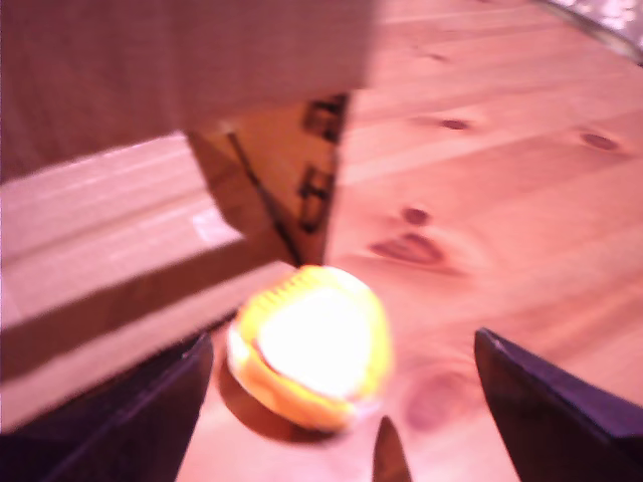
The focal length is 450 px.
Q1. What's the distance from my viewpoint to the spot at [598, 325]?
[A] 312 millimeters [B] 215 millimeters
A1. [B] 215 millimeters

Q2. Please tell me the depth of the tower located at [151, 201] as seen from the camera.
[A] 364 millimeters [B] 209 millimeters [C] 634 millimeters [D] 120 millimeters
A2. [B] 209 millimeters

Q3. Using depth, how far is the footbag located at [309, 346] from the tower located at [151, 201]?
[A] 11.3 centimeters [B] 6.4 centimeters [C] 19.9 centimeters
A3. [A] 11.3 centimeters

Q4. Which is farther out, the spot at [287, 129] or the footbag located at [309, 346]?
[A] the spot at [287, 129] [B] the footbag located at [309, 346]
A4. [A] the spot at [287, 129]

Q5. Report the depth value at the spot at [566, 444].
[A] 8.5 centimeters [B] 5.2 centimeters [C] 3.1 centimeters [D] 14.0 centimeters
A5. [A] 8.5 centimeters

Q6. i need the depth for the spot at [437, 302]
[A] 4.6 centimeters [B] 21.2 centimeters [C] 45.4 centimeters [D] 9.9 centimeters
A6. [B] 21.2 centimeters

